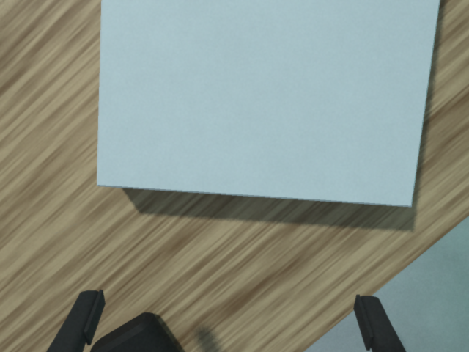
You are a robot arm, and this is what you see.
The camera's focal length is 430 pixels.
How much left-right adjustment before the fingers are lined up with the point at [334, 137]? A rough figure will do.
right by 0.04 metres
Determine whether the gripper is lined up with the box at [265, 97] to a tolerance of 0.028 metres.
no
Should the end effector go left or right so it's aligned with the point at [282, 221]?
right
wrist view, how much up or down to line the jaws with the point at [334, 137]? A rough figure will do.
up by 0.03 metres
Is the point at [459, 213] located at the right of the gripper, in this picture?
yes
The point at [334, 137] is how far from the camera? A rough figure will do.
about 0.18 metres
